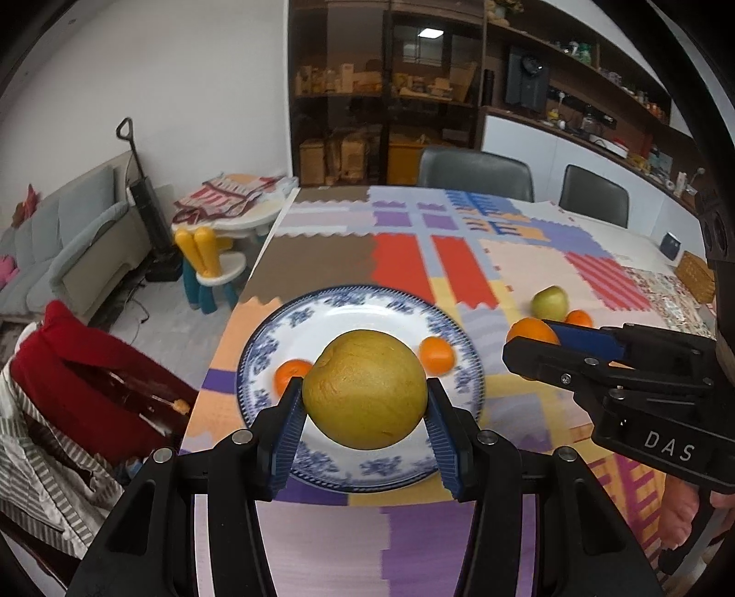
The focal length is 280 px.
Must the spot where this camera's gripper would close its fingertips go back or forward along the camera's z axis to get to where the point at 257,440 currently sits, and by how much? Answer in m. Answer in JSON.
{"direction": "back", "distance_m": 0.057}

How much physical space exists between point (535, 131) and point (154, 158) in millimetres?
2156

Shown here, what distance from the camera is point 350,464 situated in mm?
183

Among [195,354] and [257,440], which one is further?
[195,354]

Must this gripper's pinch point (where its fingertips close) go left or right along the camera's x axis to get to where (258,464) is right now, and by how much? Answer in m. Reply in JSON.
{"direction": "left", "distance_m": 0.030}

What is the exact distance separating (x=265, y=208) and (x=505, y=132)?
1.113 meters

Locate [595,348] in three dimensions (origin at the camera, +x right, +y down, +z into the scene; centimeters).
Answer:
(12.4, 1.9, 11.4)

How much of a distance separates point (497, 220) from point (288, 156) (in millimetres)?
1013

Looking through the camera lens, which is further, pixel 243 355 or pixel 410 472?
pixel 243 355

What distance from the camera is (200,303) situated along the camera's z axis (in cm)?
130.7

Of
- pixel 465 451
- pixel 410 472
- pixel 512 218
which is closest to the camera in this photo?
pixel 465 451

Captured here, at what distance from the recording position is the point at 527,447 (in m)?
0.196

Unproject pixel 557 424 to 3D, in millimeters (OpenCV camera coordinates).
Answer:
(185, 106, 208)

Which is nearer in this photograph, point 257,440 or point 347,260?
point 257,440

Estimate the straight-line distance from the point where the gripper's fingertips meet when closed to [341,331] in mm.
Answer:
159

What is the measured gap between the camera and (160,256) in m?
1.583

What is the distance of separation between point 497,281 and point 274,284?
303mm

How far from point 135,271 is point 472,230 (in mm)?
2254

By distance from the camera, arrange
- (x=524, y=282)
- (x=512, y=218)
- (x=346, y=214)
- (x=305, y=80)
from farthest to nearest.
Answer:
(x=305, y=80), (x=512, y=218), (x=346, y=214), (x=524, y=282)

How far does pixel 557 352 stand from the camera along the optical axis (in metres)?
0.103

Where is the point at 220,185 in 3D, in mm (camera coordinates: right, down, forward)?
(-770, -683, 1265)

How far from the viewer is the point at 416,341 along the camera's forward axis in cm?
27.8

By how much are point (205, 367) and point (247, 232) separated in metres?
0.628

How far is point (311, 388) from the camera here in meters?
0.097

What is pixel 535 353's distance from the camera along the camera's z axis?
0.113 m

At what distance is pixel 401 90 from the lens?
0.959m

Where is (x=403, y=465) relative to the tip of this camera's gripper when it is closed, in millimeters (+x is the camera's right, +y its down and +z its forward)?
(29, 76, 52)
